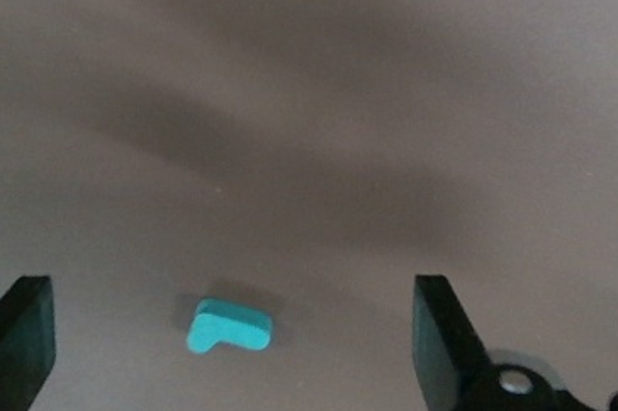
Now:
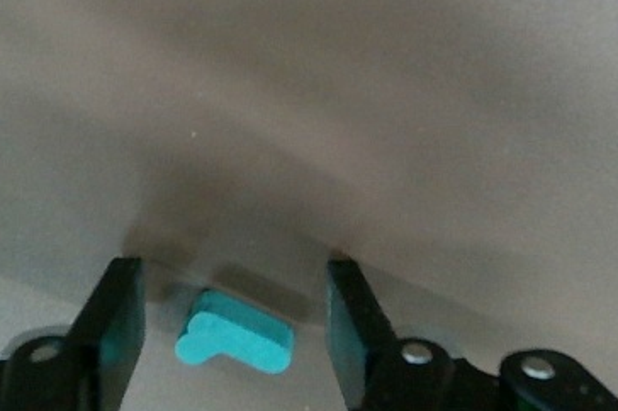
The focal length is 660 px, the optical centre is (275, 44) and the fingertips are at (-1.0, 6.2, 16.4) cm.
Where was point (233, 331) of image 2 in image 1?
[227, 324]
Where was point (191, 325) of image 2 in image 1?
[194, 323]
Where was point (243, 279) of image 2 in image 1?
[231, 285]
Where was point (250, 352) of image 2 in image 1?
[241, 337]
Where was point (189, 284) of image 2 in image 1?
[191, 292]
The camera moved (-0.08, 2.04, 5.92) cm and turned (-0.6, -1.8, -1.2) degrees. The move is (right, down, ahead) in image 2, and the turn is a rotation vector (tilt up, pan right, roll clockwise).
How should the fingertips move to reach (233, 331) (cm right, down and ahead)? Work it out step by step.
In image 1: (227, 324)
Lens distortion: small
Corrected for the turn = (227, 324) rotated by (0.6, 1.8, 1.2) degrees = (242, 315)
Disparity in y = 315 - 331 = -16 px
Pixels from centre = 315 - 44 = 271 px
Depth = (focal length * move down - pixels from centre * move ahead) / disparity = (660 * 2.04 - 271 * 5.92) / (-16) = (1346.4 - 1604.32) / (-16) = -257.92 / (-16) = 16.1 cm
Right of the camera = (x - centre x) * depth / focal length = (233 - 275) * 16.1 / 660 = -1.0 cm
Down from the camera = (y - centre y) * depth / focal length = (331 - 44) * 16.1 / 660 = 7.0 cm
Offset = (right, down, depth) - fingertips = (-1.0, 7.0, 16.1) - (-1.0, 6.2, 16.4) = (0.0, 0.8, -0.3) cm
Between the fingers? yes
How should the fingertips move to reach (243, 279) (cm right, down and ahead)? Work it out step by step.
In image 1: (231, 285)
Lens distortion: small
Corrected for the turn = (231, 285) rotated by (0.6, 1.8, 1.2) degrees = (247, 276)
Disparity in x = 247 - 243 = 4 px, too small to triangulate
Depth ~ 15.4 cm
Right of the camera = (x - centre x) * depth / focal length = (243 - 275) * 15.4 / 660 = -0.7 cm
Down from the camera = (y - centre y) * depth / focal length = (279 - 44) * 15.4 / 660 = 5.5 cm
Offset = (right, down, depth) - fingertips = (-0.7, 5.5, 15.4) - (-1.0, 6.2, 16.4) = (0.3, -0.7, -1.0) cm
Between the fingers? yes
